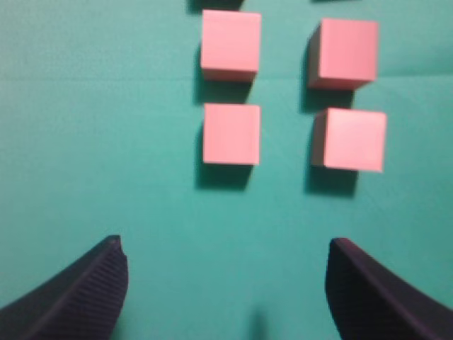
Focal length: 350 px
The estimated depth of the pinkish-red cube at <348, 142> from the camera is 0.18 m.
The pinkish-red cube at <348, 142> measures 0.04 m across.
